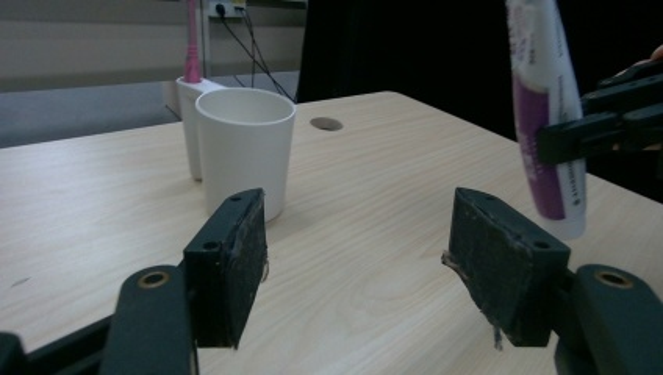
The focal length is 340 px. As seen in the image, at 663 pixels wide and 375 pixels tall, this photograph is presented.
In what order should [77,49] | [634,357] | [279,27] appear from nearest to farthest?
1. [634,357]
2. [77,49]
3. [279,27]

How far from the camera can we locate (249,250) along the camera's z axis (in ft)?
0.282

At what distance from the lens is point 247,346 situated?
0.656 ft

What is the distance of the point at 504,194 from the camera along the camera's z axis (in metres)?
0.397

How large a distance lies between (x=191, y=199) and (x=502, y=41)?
43.35 inches

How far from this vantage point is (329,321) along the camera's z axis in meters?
0.222

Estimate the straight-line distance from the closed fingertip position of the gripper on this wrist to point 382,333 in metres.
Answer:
0.139

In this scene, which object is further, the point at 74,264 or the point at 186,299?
the point at 74,264

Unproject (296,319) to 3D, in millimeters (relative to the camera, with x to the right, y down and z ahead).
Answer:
(-22, 85, 219)

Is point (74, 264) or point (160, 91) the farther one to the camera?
point (160, 91)

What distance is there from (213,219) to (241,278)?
1.6 centimetres

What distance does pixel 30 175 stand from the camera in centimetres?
30.6

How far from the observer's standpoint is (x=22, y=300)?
0.203 metres

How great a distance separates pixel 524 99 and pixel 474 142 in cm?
34.0

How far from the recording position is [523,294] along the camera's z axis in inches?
2.77

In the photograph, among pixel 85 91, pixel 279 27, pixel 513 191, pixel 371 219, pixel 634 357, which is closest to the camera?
pixel 634 357

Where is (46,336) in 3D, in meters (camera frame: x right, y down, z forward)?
(-0.158, 0.083, 0.187)

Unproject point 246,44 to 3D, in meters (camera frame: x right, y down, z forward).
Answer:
(-0.409, -0.694, 1.635)

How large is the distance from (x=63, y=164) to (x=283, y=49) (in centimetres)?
163.0

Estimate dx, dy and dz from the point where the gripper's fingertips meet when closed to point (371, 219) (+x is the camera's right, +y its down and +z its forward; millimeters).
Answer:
(29, 22, 208)

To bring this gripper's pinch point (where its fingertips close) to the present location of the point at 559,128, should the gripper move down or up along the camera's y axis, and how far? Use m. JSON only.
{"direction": "up", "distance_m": 0.042}

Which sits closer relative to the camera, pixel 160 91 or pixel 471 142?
pixel 471 142

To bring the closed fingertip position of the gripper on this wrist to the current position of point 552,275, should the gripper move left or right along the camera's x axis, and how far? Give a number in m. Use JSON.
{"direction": "right", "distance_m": 0.035}

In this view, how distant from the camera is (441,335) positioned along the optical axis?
22.5 centimetres

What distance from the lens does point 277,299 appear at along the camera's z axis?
231mm

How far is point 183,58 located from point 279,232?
1504 millimetres

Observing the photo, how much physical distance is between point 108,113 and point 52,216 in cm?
198.4
